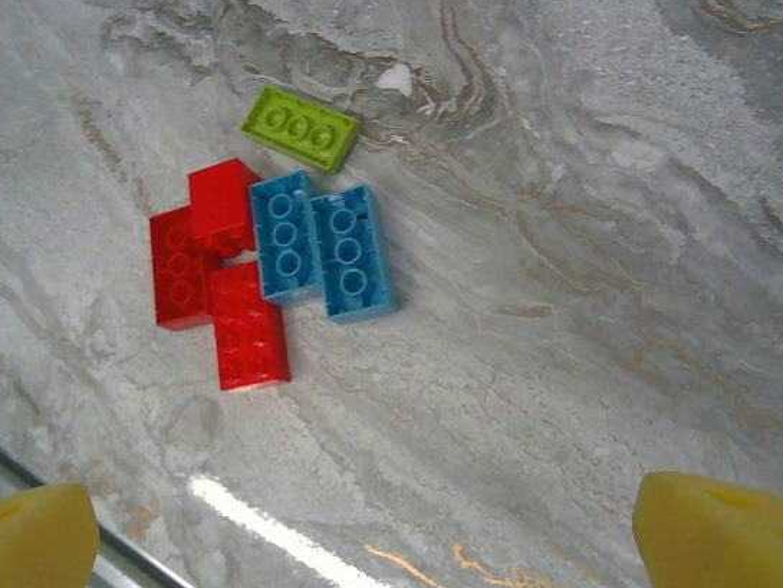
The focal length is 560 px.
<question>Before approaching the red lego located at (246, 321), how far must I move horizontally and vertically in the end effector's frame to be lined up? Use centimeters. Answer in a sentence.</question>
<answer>Aligning the claw with the red lego located at (246, 321) in the tool frame takes 5.8 cm left and 6.4 cm down.</answer>
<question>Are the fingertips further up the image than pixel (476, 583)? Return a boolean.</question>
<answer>True.</answer>
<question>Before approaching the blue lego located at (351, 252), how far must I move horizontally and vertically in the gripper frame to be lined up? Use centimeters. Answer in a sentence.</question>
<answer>To line the gripper up with the blue lego located at (351, 252) in its own frame, it should move 0.4 cm left and 3.0 cm down.</answer>
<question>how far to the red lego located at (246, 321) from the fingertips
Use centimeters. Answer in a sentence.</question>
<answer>The straight-line distance between the gripper tips and the red lego located at (246, 321) is 20.4 cm.</answer>
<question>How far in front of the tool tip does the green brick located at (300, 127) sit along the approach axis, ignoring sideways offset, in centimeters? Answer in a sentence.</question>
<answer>The forward distance from the fingertips along the approach axis to the green brick located at (300, 127) is 25.6 cm.</answer>
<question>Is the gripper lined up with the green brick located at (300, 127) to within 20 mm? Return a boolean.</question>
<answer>false</answer>
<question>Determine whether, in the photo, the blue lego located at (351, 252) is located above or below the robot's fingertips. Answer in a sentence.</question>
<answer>In the photo, the blue lego located at (351, 252) is above the robot's fingertips.</answer>
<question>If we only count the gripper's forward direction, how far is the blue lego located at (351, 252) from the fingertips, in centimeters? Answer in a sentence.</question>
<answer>The approach depth from the fingertips to the blue lego located at (351, 252) is about 19.5 cm.</answer>
